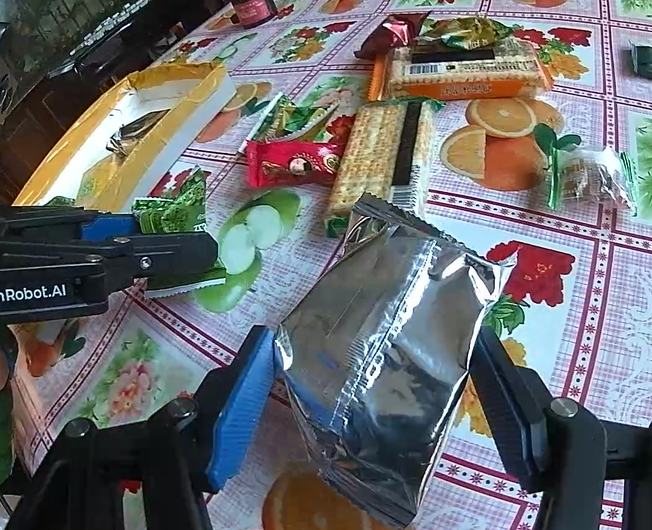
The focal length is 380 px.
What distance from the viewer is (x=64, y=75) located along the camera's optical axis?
140.3cm

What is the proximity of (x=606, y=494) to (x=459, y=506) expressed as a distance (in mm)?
56

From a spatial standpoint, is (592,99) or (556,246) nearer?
(556,246)

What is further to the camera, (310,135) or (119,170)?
(119,170)

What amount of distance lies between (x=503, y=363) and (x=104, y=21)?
8.291 ft

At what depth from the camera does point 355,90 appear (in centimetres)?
26.7

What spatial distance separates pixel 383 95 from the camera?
231mm

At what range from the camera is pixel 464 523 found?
0.107 m

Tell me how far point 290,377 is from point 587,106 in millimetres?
235

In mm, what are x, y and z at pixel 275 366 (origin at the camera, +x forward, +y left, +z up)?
(115, 16, -31)

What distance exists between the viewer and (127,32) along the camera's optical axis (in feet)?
4.477

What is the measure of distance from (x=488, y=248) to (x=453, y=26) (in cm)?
16.3

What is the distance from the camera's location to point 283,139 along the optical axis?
0.222m

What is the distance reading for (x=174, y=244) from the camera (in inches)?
6.11

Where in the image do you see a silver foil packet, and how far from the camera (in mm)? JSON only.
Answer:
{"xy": [389, 359], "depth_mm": 103}

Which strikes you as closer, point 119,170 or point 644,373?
point 644,373

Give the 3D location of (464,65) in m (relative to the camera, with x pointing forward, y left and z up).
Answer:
(0.212, -0.088, 0.130)

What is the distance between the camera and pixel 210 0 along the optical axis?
4.184 feet
